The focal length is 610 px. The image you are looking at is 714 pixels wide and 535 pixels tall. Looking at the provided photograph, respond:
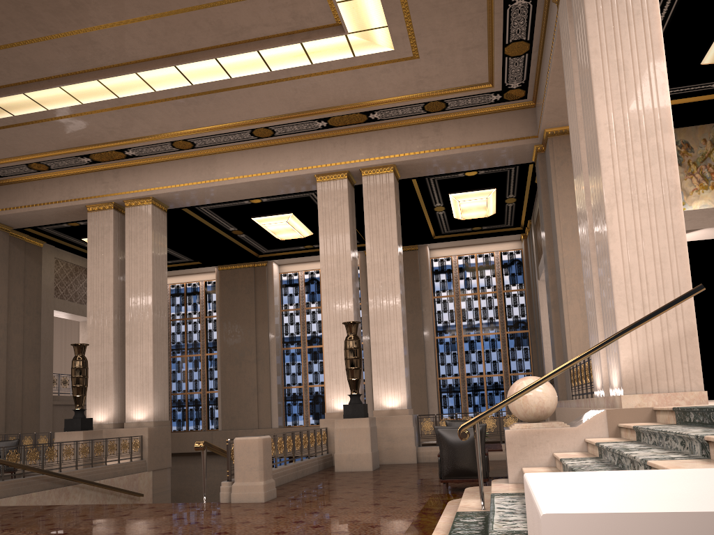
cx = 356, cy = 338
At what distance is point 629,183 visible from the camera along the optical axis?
6.01m

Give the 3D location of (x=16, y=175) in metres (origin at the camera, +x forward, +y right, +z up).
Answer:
(15.07, -8.36, 3.98)

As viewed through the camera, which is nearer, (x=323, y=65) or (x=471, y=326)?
(x=323, y=65)

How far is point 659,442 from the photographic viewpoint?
173 inches

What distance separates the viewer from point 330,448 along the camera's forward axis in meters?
12.6

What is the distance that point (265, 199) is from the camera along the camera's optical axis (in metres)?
15.5

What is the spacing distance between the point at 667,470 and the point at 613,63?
18.1 feet

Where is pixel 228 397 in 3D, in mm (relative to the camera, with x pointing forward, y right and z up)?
(20736, -4342, -2009)

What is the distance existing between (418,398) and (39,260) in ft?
38.8

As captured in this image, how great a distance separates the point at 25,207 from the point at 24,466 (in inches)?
316

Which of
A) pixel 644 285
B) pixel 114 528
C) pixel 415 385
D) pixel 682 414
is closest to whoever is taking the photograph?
pixel 682 414

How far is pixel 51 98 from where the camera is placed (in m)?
11.8

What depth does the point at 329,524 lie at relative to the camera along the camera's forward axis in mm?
5897

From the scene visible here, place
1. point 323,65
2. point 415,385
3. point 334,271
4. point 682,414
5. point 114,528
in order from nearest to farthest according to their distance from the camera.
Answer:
point 682,414
point 114,528
point 323,65
point 334,271
point 415,385

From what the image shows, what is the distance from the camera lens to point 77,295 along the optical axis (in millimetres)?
19016

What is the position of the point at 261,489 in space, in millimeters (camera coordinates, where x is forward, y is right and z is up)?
(7657, -1195, -1889)

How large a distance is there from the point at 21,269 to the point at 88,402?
16.4 ft

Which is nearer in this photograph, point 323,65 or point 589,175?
point 589,175

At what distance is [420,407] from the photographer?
19291 millimetres

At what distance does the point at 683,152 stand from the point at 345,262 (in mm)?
7083

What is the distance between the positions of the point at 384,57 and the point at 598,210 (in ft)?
20.4

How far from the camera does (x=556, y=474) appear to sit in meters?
2.00
